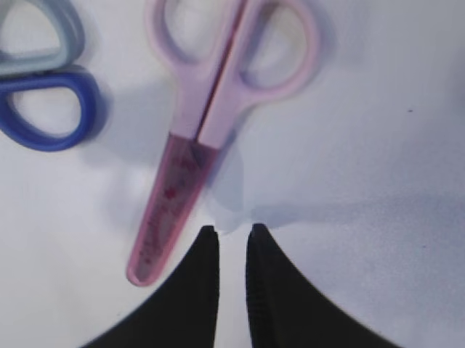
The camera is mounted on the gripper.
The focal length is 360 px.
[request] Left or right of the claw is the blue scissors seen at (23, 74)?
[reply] left
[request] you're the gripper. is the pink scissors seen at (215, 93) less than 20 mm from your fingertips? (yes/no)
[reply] no
